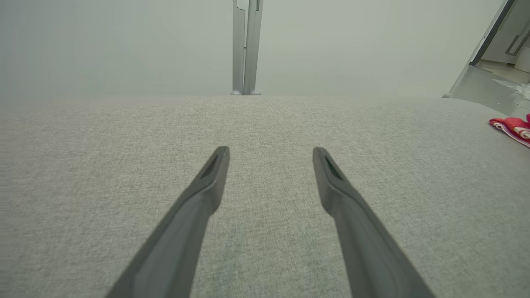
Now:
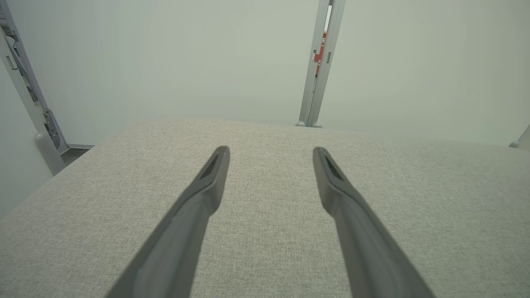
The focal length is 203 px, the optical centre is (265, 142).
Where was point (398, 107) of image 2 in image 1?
[341, 64]
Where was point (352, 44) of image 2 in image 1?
out of view
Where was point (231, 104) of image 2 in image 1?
[138, 74]
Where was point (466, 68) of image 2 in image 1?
[407, 16]
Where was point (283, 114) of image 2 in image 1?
[211, 82]
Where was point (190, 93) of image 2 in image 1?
[71, 63]
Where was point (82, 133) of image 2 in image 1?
out of view
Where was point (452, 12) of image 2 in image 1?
out of view
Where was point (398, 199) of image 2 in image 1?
[363, 193]
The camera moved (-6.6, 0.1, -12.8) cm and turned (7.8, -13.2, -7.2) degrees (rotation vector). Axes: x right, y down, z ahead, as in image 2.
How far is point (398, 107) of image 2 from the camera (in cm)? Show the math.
Same point in image 1: (341, 64)
Lens distortion: small
Corrected for the turn = (341, 64) rotated by (-7.8, 13.2, 7.2) degrees = (404, 100)
Shift in y = 100 - 107 = -7 px, too small to triangulate
Estimated depth ~ 76.7 cm
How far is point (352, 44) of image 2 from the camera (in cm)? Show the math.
Same point in image 1: out of view, so can't triangulate
Estimated depth ~ 65.7 cm
